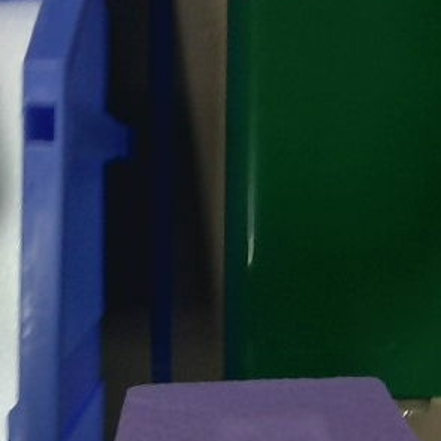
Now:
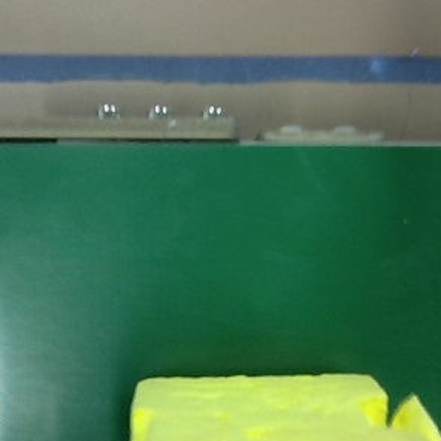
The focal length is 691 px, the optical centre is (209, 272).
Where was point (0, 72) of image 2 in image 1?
out of view
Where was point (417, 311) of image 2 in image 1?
out of view
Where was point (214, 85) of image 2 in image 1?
out of view
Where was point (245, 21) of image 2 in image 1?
out of view
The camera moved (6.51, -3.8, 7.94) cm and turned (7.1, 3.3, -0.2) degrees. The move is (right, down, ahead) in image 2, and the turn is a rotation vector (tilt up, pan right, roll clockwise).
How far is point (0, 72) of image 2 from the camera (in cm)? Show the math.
In image 1: out of view, so can't triangulate
Depth by eye ≈ 24.8 cm
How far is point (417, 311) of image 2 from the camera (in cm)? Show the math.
In image 1: out of view, so can't triangulate
Depth by eye ≈ 18.6 cm
